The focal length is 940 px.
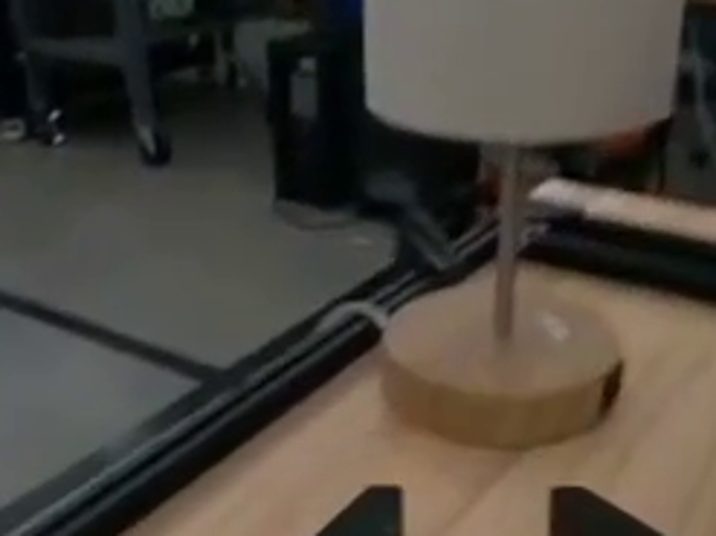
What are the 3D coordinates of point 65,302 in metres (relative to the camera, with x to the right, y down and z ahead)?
(-0.801, 0.100, 2.613)

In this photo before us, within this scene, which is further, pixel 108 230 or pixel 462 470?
pixel 108 230

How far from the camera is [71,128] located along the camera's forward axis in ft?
13.609

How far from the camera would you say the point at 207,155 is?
3.824 metres

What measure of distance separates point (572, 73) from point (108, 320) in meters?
2.229

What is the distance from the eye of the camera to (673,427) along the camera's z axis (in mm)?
513

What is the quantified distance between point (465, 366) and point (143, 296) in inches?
87.93

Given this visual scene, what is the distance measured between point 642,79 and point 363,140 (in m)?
2.724

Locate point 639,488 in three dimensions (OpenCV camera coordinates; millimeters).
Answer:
(143, 112, 463)

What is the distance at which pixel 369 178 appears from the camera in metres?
3.175

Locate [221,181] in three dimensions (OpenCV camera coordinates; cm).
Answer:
(-49.8, -31.1, 353.8)

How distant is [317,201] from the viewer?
3.277 meters

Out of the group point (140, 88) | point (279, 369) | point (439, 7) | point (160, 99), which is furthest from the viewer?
point (160, 99)

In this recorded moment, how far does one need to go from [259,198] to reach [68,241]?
2.259 feet

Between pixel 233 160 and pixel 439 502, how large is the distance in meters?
3.375

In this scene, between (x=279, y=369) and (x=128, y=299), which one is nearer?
(x=279, y=369)

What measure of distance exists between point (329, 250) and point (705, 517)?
2514 mm

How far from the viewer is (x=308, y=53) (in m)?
3.146

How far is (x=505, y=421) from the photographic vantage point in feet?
1.614

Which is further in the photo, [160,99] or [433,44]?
[160,99]

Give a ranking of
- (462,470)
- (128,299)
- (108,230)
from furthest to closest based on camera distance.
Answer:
(108,230)
(128,299)
(462,470)

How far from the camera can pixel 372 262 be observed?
9.391 ft

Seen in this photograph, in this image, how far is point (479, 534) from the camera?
0.433 m
